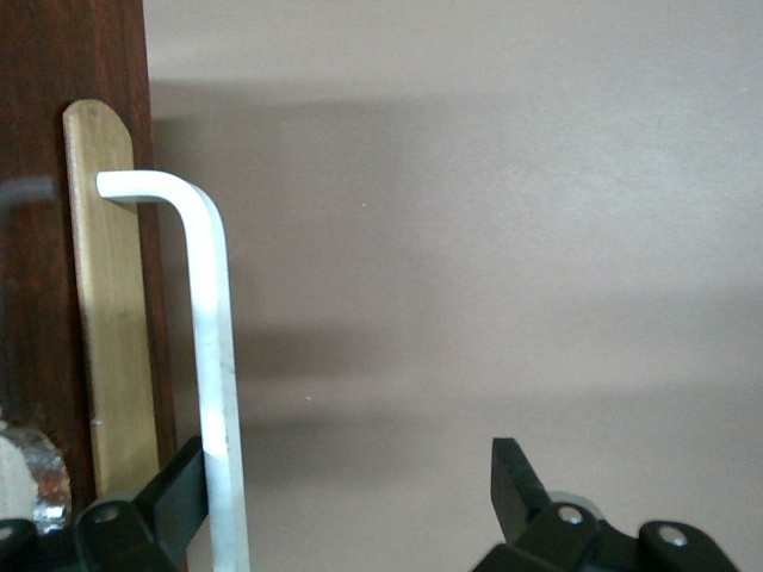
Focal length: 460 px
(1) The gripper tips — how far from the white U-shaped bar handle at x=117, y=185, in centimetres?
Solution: Close to 12.0cm.
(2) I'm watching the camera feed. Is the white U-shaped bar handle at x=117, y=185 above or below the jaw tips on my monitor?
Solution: The white U-shaped bar handle at x=117, y=185 appears above the jaw tips in the image.
